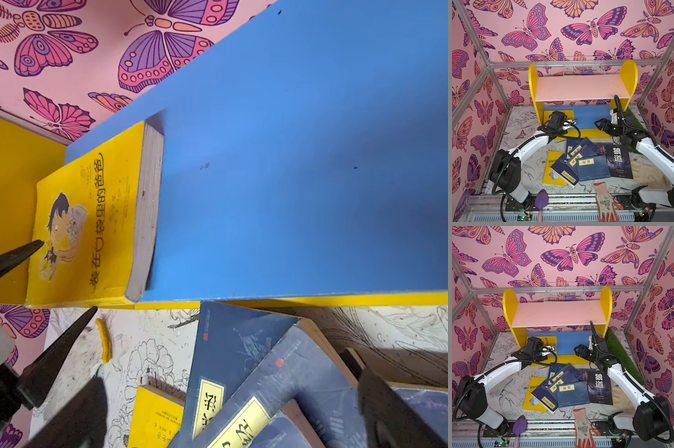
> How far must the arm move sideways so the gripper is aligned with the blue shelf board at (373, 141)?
For the blue shelf board at (373, 141): 7.1 cm right.
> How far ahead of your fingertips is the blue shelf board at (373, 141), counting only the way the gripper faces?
9.9 cm from the fingertips.
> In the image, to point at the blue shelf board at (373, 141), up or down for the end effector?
The answer is up.
